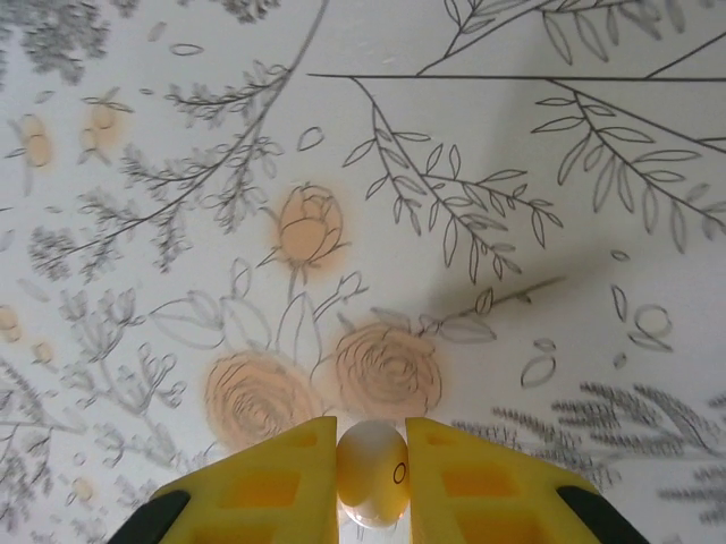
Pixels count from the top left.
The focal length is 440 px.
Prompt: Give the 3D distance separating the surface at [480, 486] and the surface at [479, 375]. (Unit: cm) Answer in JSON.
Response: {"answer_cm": 2.9}

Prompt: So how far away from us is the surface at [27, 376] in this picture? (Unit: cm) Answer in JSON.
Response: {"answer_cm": 16.1}

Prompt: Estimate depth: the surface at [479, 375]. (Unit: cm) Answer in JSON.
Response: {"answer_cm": 9.7}

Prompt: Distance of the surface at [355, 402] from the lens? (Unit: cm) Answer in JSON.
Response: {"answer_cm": 11.1}

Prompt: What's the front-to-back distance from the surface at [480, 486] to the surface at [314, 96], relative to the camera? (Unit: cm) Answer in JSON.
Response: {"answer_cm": 2.5}

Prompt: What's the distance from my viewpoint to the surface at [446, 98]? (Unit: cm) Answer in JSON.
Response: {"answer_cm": 8.7}

